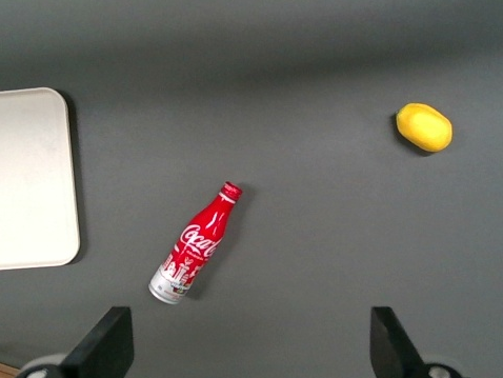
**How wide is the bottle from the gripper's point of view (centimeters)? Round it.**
5cm.

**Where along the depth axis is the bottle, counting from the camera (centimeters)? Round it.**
56cm.

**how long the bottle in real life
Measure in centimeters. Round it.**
19cm.

